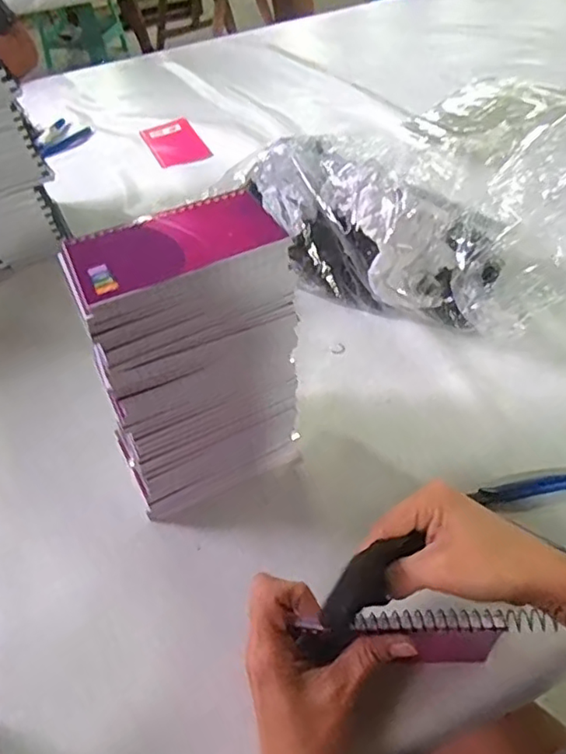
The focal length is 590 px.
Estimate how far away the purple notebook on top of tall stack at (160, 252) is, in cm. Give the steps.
Opposite edges: (75, 279), (262, 207)
True size ~ 12.8 cm
Size in pixels = sqrt((262 - 75)**2 + (279 - 207)**2) = 200 px
Distance from the camera = focal length * true size / size in pixels = 590 * 12.8 / 200 = 37.8 cm
